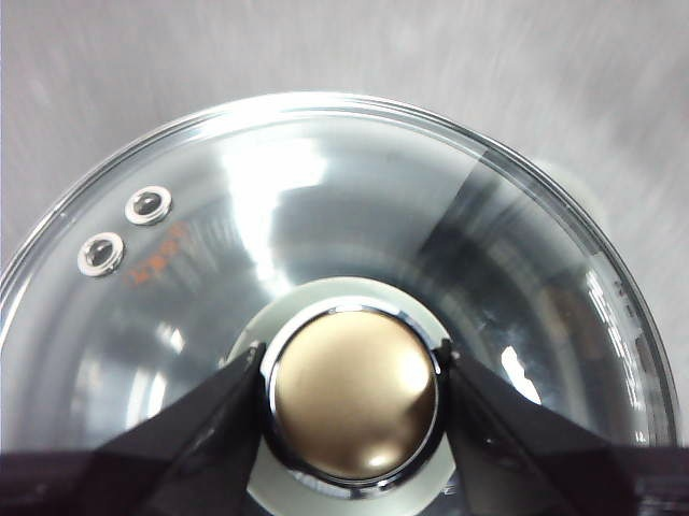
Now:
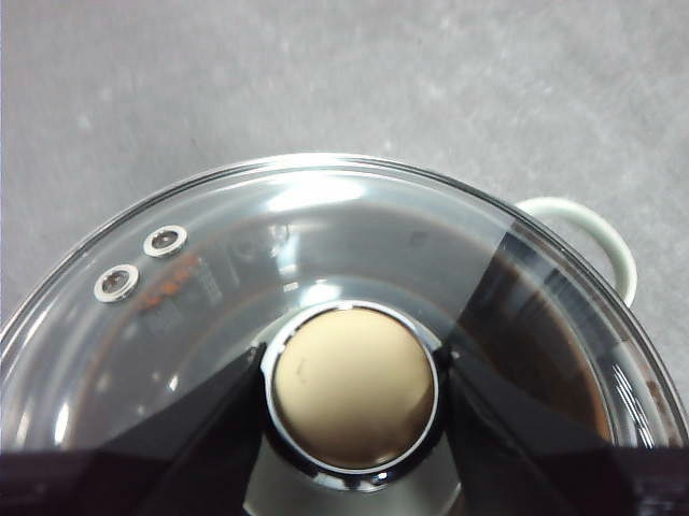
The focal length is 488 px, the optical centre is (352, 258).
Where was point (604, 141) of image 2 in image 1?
[579, 90]
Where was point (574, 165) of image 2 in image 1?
[548, 116]
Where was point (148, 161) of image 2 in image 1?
[109, 129]
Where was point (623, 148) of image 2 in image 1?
[598, 97]
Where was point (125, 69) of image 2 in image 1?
[76, 27]
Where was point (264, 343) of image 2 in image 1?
on the gripper
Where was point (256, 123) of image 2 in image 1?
[221, 82]
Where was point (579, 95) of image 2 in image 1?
[555, 40]
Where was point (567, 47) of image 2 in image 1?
out of view
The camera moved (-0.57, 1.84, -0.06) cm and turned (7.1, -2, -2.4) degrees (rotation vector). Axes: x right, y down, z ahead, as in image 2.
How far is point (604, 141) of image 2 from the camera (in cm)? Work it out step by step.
Match in image 1: (579, 90)
Lens distortion: small
Corrected for the turn = (579, 90) rotated by (-7.1, 2, 2.4) degrees = (598, 163)
Shift in y = 163 - 141 = 22 px
Pixels from centre = 163 - 258 = -95 px
Depth = (focal length · move down - pixels from centre · move ahead) / shift = (488 · 1.84 - (-95) · (-0.06)) / 22 = (897.92 - 5.7) / 22 = 892.22 / 22 = 40.6 cm
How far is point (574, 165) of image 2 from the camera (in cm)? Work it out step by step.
Match in image 1: (548, 116)
Lens distortion: small
Corrected for the turn = (548, 116) rotated by (-7.1, 2, 2.4) degrees = (567, 187)
Shift in y = 187 - 165 = 22 px
Pixels from centre = 187 - 258 = -71 px
Depth = (focal length · move down - pixels from centre · move ahead) / shift = (488 · 1.84 - (-71) · (-0.06)) / 22 = (897.92 - 4.26) / 22 = 893.66 / 22 = 40.6 cm
